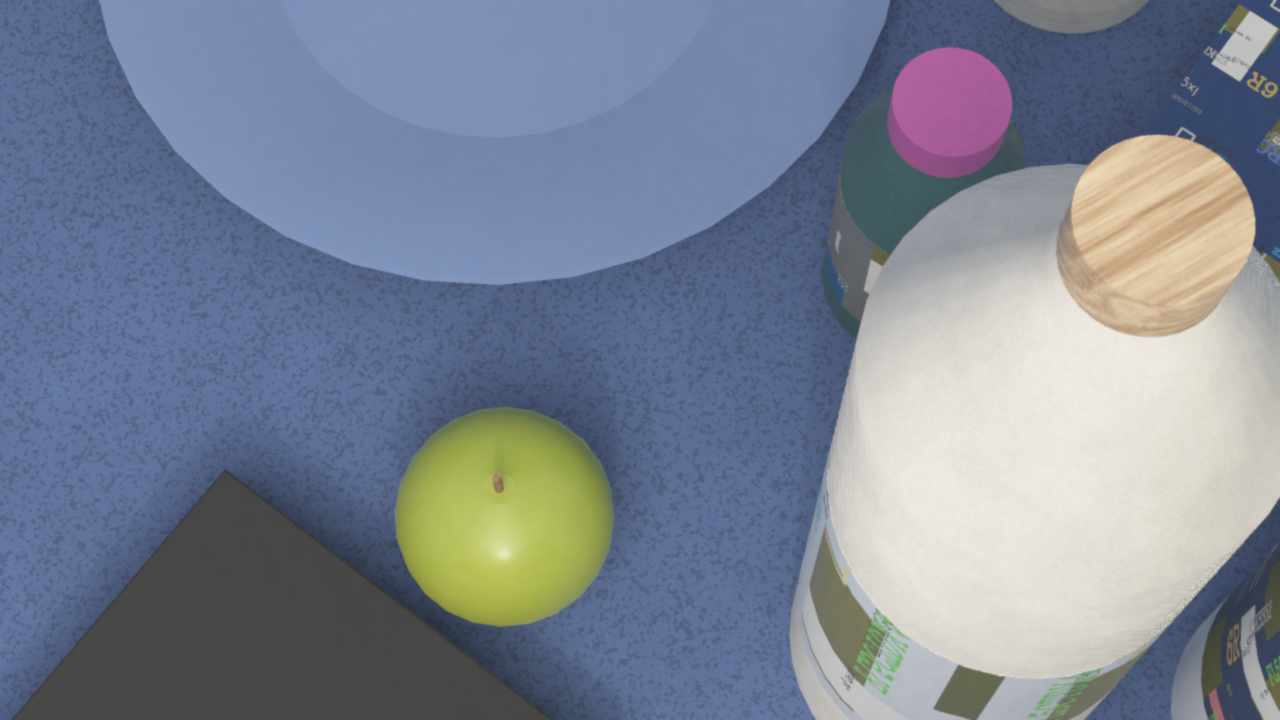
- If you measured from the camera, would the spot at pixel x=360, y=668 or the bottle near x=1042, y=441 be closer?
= bottle near x=1042, y=441
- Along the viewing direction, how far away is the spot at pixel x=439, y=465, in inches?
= 26.0
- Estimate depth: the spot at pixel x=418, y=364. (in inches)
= 28.5
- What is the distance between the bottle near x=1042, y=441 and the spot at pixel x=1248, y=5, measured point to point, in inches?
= 12.7
